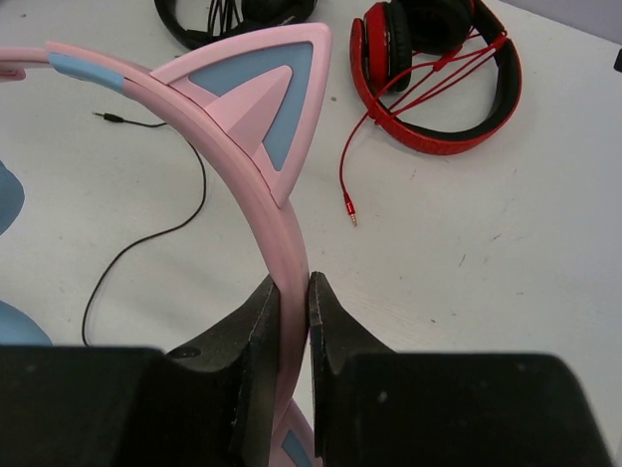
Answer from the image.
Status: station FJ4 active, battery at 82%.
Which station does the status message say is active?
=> Station FJ4
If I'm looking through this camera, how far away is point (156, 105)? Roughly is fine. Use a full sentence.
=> Point (156, 105) appears at a camera distance of 11 cm.
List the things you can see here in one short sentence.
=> There are pink and blue cat-ear headphones, red and black headphones, black headphones, audio cables, and dark gripper jaws over a white surface.
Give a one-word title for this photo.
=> Headphones
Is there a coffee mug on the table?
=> No, there isn't.
